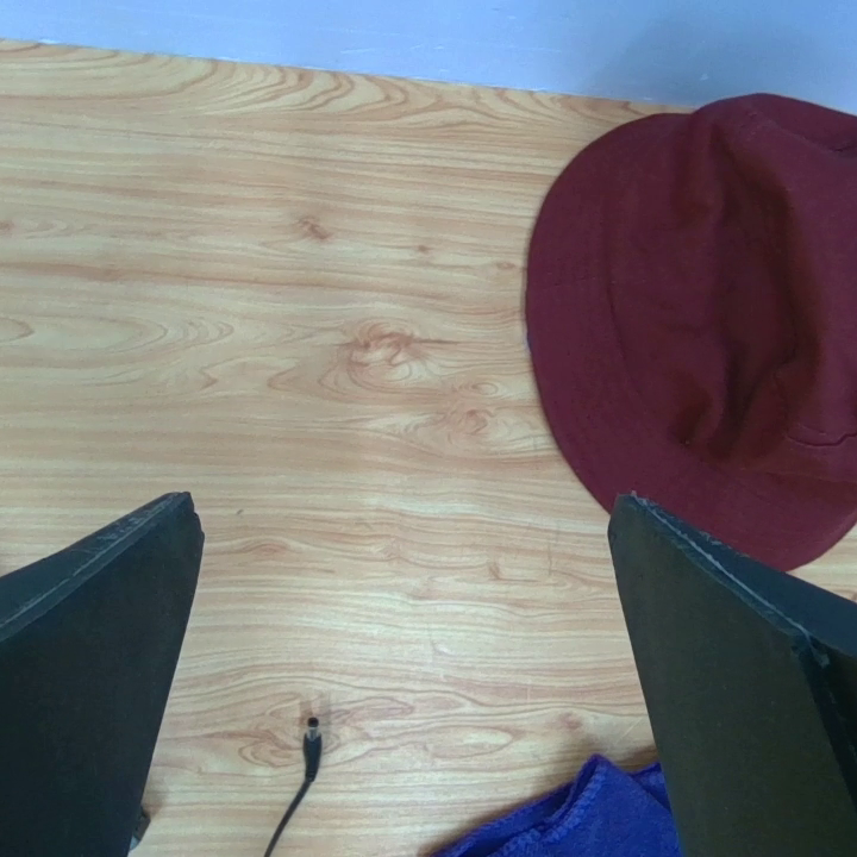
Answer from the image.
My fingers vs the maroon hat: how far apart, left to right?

6.1 inches right.

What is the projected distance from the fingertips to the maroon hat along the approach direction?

7.0 inches.

